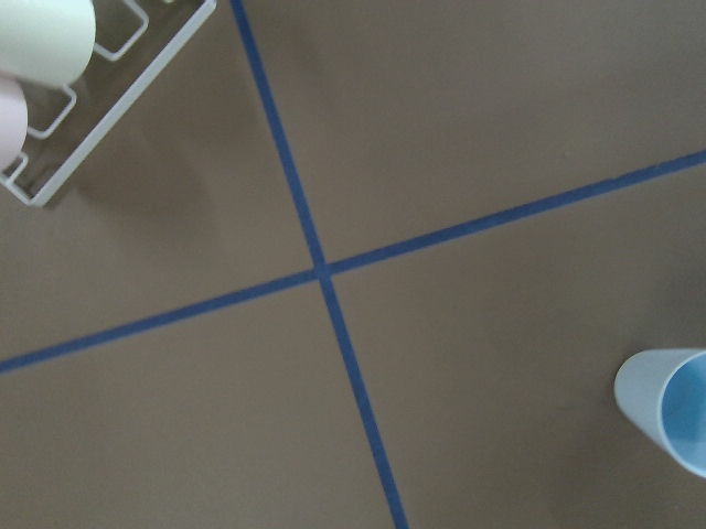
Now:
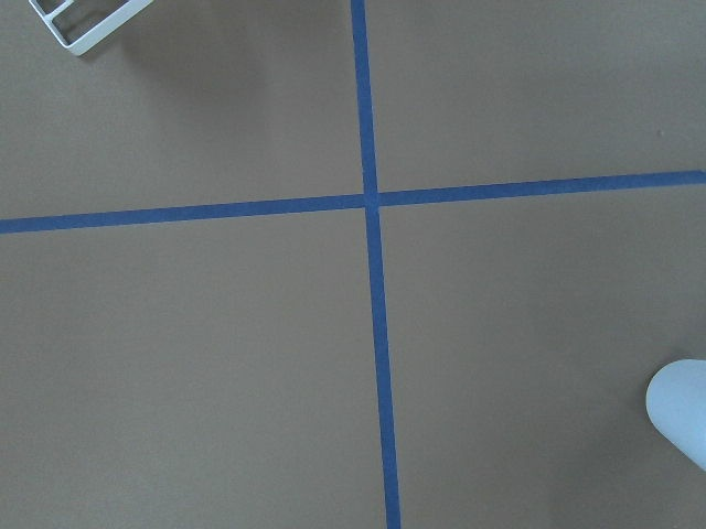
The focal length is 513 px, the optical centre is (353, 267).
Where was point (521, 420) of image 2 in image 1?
[503, 440]
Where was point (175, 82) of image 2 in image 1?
[130, 208]
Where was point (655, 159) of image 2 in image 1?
[567, 176]
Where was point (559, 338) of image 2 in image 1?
[520, 357]
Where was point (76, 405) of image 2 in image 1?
[103, 513]
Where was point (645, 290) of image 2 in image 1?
[587, 296]
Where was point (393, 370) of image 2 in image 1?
[377, 420]
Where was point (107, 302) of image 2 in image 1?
[111, 415]
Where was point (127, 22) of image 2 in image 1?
[78, 166]
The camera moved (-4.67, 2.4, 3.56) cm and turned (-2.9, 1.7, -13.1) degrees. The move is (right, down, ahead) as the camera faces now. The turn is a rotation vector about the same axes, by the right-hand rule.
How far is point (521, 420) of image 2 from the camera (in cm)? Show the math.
Same point in image 1: (503, 440)
Lens distortion: small
Without the rotation = (503, 440) rotated by (2.9, -1.7, 13.1) degrees = (445, 438)
Shift in x = 445 - 521 = -76 px
Pixels from centre = 445 - 353 = 92 px
Depth = (focal length * move right - pixels from centre * move ahead) / shift = (513 * (-4.67) - 92 * 3.56) / (-76) = (-2395.71 - 327.52) / (-76) = -2723.23 / (-76) = 35.8 cm
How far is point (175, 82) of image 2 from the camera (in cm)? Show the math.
Same point in image 1: (130, 208)
Lens distortion: small
Without the rotation = (130, 208) rotated by (2.9, -1.7, 13.1) degrees = (132, 129)
Shift in y = 129 - 82 = 47 px
Pixels from centre = 129 - 267 = -138 px
Depth = (focal length * move down - pixels from centre * move ahead) / shift = (513 * 2.4 - (-138) * 3.56) / 47 = (1231.2 - (-491.28)) / 47 = 1722.48 / 47 = 36.6 cm
